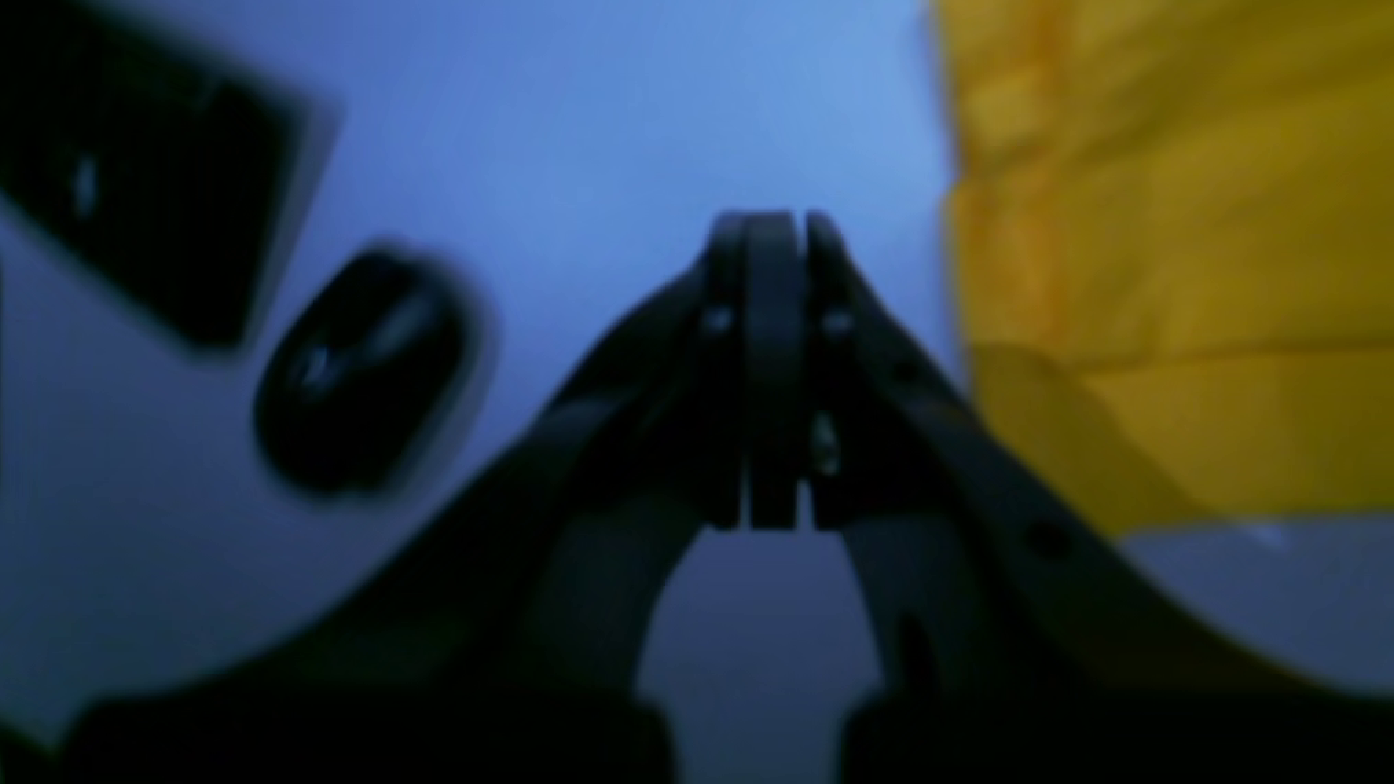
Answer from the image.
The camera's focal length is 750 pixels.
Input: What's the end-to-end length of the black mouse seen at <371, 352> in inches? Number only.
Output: 3.7
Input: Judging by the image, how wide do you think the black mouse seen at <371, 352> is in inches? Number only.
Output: 2.4
